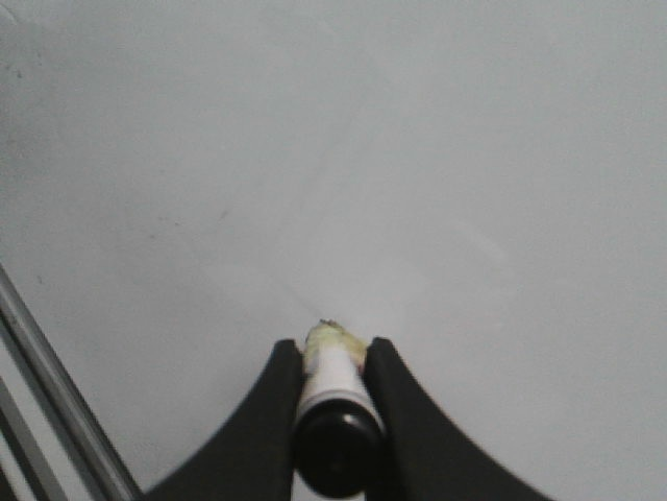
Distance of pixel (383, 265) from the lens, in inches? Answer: Maybe 8.2 in.
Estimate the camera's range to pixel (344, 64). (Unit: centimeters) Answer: It's about 21.6 cm away.
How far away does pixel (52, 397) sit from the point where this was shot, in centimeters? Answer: I'd say 33.1 cm.
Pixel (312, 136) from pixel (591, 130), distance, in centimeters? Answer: It comes to 11.0 cm.
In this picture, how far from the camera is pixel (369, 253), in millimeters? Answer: It's roughly 211 mm from the lens.
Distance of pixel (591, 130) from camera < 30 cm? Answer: Yes.
